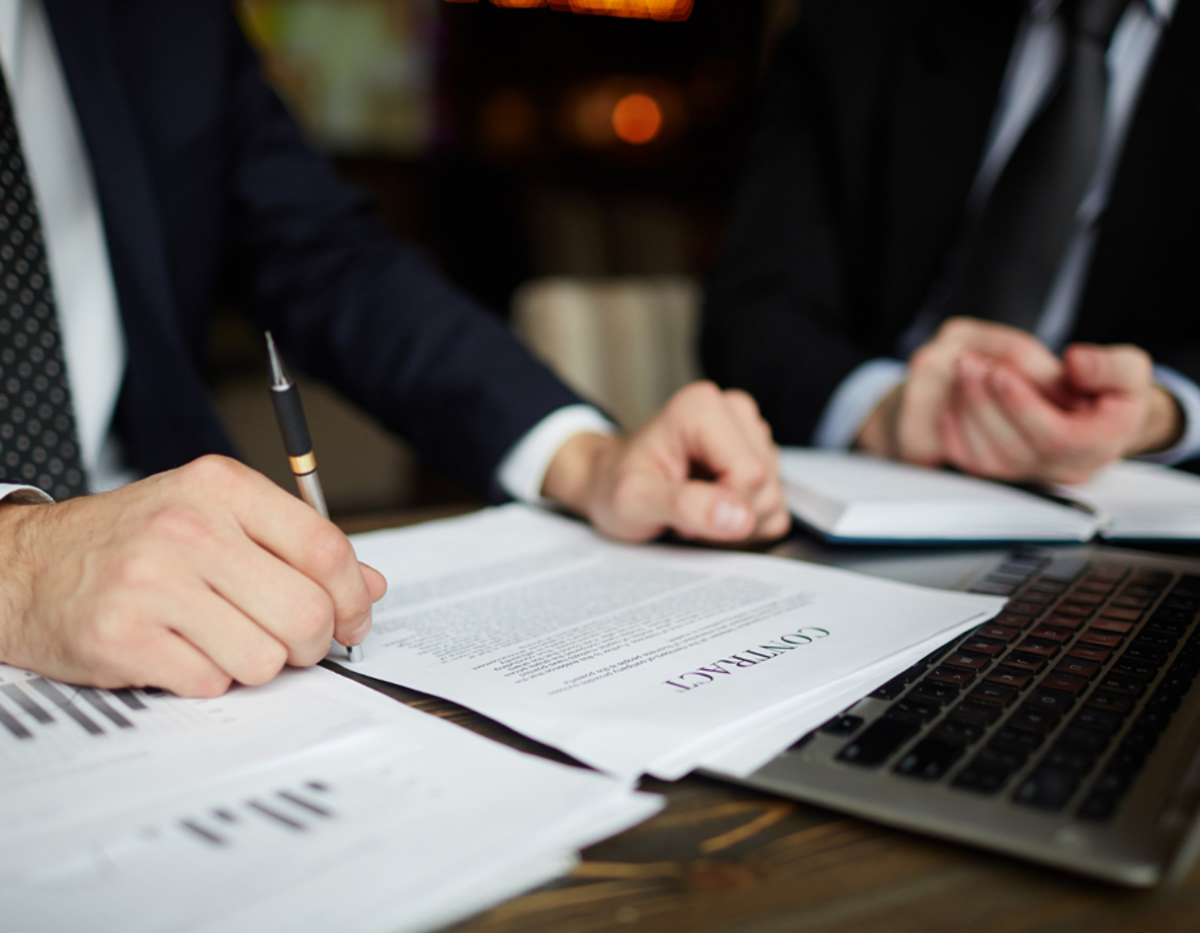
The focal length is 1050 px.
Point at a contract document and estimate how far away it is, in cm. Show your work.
Position in the image: (640, 639)
Opposite edges: (331, 655), (987, 617)
Span in pixels = √((987 − 331)² + (655 − 617)²) = 657 px
Actual span ≈ 23.1 cm
Depth = focal length × actual span ÷ span in pixels = 1050 × 23.1 ÷ 657 = 36.9 cm
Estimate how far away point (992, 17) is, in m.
0.811
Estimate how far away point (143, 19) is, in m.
0.592
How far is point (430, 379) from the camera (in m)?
0.617
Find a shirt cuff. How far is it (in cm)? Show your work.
Position in the image: (544, 449)
Opposite edges: (503, 489), (594, 408)
Span in pixels = √((594 − 503)² + (489 − 408)²) = 122 px
Actual span ≈ 6.7 cm
Depth = focal length × actual span ÷ span in pixels = 1050 × 6.7 ÷ 122 = 57.7 cm
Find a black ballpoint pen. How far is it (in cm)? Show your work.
Position in the image: (299, 445)
Opposite edges: (267, 333), (358, 659)
Span in pixels = √((358 − 267)² + (659 − 333)²) = 338 px
Actual span ≈ 11.5 cm
Depth = focal length × actual span ÷ span in pixels = 1050 × 11.5 ÷ 338 = 35.7 cm
